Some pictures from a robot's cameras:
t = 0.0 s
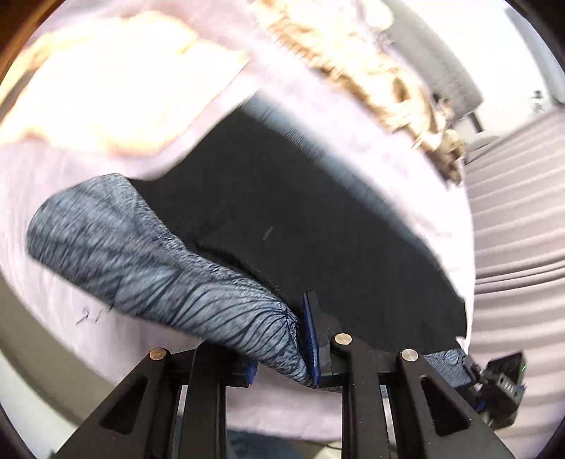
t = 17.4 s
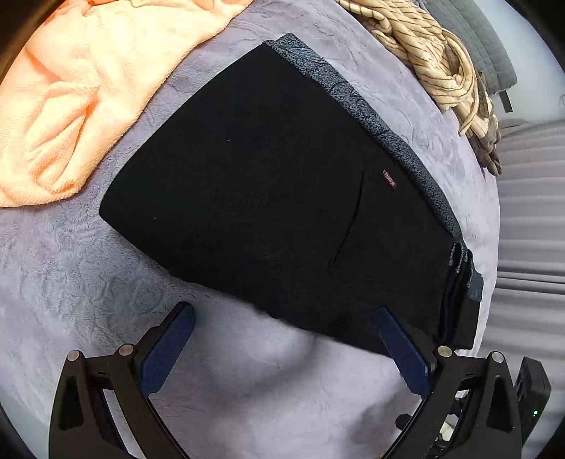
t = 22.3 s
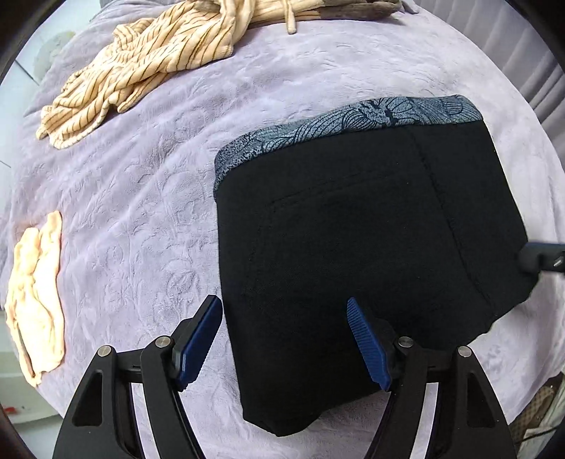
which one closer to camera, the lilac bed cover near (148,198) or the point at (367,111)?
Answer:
the point at (367,111)
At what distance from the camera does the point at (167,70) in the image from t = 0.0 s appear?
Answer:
19.4 centimetres
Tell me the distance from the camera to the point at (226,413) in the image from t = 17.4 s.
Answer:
11.2 centimetres
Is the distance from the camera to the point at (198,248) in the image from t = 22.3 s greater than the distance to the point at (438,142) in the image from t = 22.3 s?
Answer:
yep
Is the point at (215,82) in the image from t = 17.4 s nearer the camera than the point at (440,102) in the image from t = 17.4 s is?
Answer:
yep
